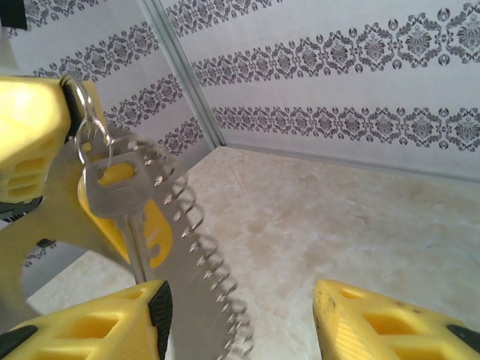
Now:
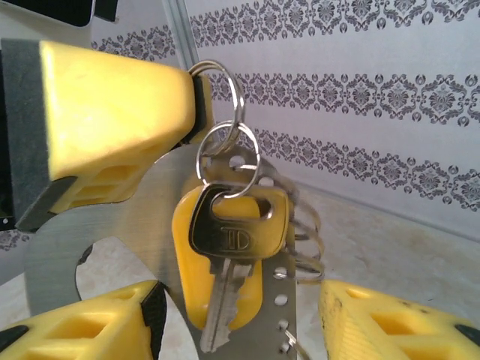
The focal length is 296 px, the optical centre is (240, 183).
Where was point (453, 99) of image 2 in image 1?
[429, 38]
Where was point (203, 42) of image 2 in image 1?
[183, 31]
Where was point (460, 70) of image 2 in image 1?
[430, 6]
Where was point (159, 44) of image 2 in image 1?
[141, 42]
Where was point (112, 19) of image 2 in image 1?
[26, 28]
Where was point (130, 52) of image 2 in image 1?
[114, 55]
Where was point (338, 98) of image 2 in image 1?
[318, 61]
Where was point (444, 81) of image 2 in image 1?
[417, 21]
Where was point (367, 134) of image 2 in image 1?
[352, 92]
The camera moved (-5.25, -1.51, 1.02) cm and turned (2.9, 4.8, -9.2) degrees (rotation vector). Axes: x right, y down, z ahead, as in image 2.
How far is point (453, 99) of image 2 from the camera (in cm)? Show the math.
In image 1: (429, 38)
Lens distortion: small
With the camera's turn undone = (429, 38) rotated by (-2.9, -4.8, 9.2) degrees = (410, 90)
Parallax in x = 410 - 453 = -43 px
Pixels from centre = 410 - 240 = 170 px
Depth = (focal length × move right - pixels from centre × move ahead) / parallax = (296 × (-5.25) - 170 × 1.02) / (-43) = (-1554 - 173.4) / (-43) = -1727.4 / (-43) = 40.2 cm
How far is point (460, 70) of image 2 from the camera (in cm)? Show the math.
In image 1: (430, 6)
Lens distortion: small
With the camera's turn undone = (430, 6) rotated by (-2.9, -4.8, 9.2) degrees = (415, 62)
Parallax in x = 415 - 460 = -45 px
Pixels from centre = 415 - 240 = 175 px
Depth = (focal length × move right - pixels from centre × move ahead) / parallax = (296 × (-5.25) - 175 × 1.02) / (-45) = (-1554 - 178.5) / (-45) = -1732.5 / (-45) = 38.5 cm
